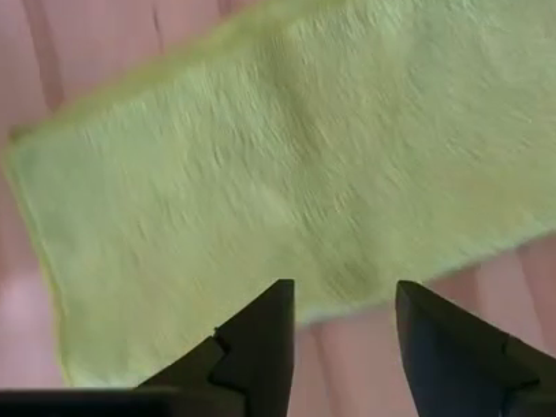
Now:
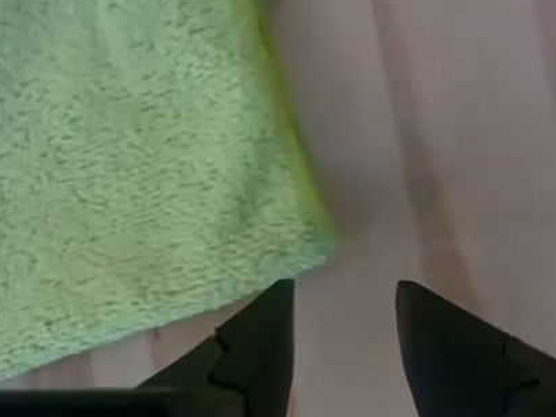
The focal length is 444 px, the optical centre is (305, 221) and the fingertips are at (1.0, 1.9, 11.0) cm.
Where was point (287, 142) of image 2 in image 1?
out of view
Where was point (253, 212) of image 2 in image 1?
out of view
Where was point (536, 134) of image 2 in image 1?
out of view
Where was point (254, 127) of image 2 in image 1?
out of view
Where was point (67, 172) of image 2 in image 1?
[464, 139]
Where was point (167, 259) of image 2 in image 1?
out of view
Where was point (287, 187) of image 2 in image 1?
out of view
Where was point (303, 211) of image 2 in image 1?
out of view
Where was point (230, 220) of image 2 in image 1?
out of view
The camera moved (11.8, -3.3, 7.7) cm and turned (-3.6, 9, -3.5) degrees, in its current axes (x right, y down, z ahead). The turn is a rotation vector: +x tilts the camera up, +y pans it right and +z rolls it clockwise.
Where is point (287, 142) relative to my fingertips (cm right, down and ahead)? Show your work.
Same point in image 1: out of view, so can't triangulate
Depth by eye ≈ 12.2 cm
Right of the camera = (x - centre x) * depth / focal length = (287 - 305) * 12.2 / 444 = -0.5 cm
Down from the camera = (y - centre y) * depth / focal length = (142 - 221) * 12.2 / 444 = -2.2 cm
From the fingertips = (right, down, depth) - fingertips = (-0.5, -2.2, 12.2) - (1.0, 1.9, 11.0) = (-1.5, -4.1, 1.2) cm
Between the fingers? no
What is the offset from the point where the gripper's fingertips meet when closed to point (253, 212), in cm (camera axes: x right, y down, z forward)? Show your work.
Same point in image 1: out of view, so can't triangulate
Depth by eye ≈ 12.3 cm
Right of the camera = (x - centre x) * depth / focal length = (253 - 305) * 12.3 / 444 = -1.4 cm
Down from the camera = (y - centre y) * depth / focal length = (212 - 221) * 12.3 / 444 = -0.2 cm
From the fingertips = (right, down, depth) - fingertips = (-1.4, -0.2, 12.3) - (1.0, 1.9, 11.0) = (-2.4, -2.1, 1.3) cm
Between the fingers? no
